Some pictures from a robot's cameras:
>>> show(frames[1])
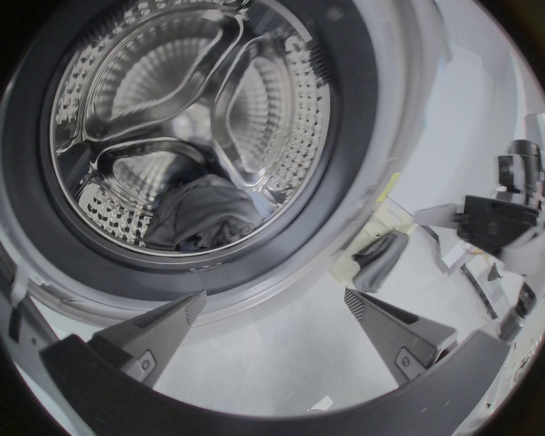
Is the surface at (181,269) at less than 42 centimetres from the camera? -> Yes
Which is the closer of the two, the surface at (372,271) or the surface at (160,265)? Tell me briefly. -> Should be the surface at (160,265).
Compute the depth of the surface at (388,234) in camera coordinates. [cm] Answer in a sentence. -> I'd estimate 39.1 centimetres.
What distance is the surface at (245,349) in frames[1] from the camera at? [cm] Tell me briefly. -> Somewhere near 33.5 centimetres.
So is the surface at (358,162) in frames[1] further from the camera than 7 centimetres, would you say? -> Yes
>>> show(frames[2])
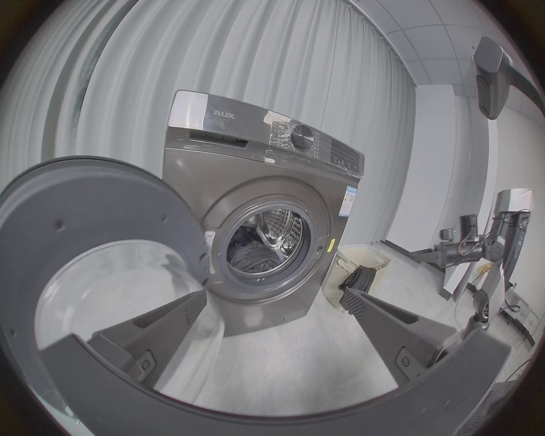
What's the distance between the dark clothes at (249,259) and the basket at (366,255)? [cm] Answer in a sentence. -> My estimate is 90.0 centimetres.
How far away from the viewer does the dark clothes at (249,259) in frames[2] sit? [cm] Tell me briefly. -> About 57.0 centimetres from the camera.
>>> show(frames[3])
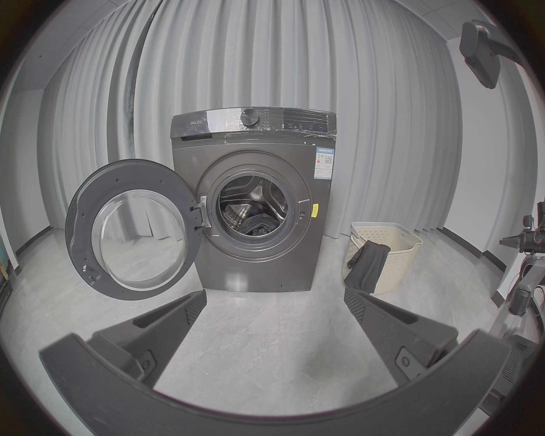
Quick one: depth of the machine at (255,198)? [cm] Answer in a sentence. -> The machine at (255,198) sits about 82.8 centimetres away.
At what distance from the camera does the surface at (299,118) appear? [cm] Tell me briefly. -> 42.0 centimetres or so.
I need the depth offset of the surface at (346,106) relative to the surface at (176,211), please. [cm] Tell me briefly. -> Close to 42.3 centimetres.
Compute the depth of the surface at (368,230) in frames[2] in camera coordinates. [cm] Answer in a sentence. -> That's 176.0 centimetres.
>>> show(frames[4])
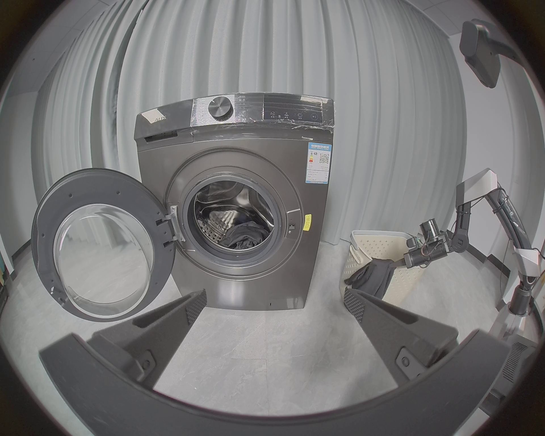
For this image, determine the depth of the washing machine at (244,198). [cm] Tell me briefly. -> 71.3 centimetres from the camera.
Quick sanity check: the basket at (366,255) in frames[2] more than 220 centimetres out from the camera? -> No
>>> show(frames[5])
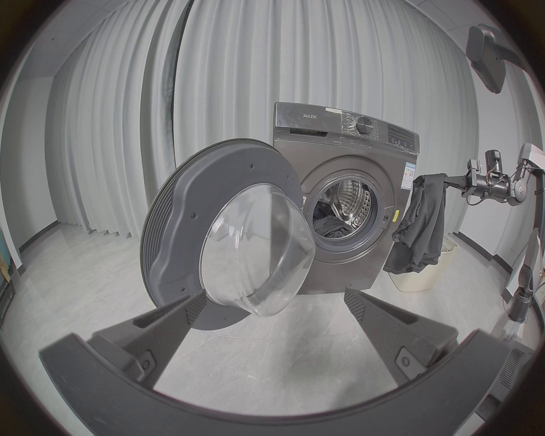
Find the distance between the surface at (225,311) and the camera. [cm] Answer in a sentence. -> I'd estimate 28.1 centimetres.
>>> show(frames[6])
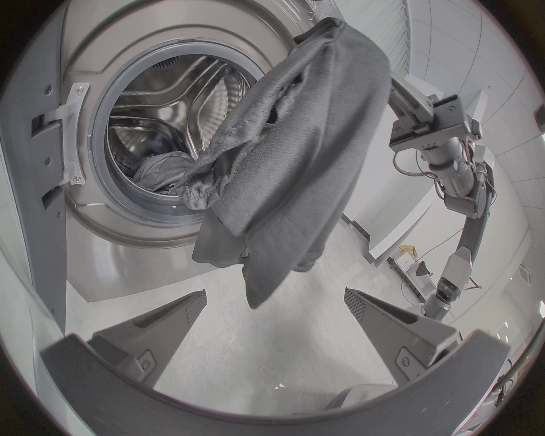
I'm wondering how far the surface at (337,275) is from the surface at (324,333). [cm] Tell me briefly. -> Around 52.9 centimetres.
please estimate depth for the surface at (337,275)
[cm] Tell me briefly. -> Depth: 102.6 centimetres.
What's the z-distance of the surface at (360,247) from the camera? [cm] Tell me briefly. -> Roughly 182.2 centimetres.
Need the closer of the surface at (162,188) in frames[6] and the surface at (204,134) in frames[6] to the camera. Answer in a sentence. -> The closer one is the surface at (162,188) in frames[6].
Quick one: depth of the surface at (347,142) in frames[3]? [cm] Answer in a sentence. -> The depth is 95.7 centimetres.
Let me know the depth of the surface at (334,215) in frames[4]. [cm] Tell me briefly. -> Around 108.2 centimetres.
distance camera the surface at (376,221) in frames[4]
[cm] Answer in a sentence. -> It's 109.1 centimetres away.
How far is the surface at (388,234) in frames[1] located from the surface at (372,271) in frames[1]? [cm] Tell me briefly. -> Somewhere around 13.4 centimetres.
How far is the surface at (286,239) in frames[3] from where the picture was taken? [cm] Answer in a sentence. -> The camera is 60.4 centimetres from the surface at (286,239) in frames[3].
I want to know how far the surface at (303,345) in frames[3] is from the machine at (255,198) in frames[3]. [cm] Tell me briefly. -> Best guess: 75.9 centimetres.
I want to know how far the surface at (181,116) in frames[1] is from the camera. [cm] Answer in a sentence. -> I'd estimate 23.1 centimetres.
